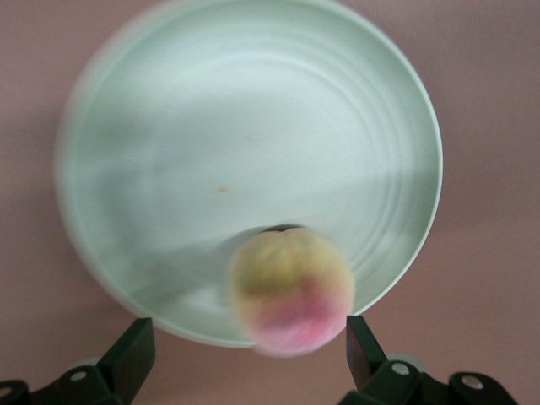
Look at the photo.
In the image, is the peach up or down from the pale green plate near column 211, row 127?

Down

Along the image's horizontal axis, which side of the pale green plate near column 211, row 127 do the jaws fall on?

Right

To back off from the peach, should the gripper slide right or left?

Left

Is 0.082 metres of forward travel too little to carry the fingertips to the point where they line up with the pale green plate near column 211, row 127? True or false?

False

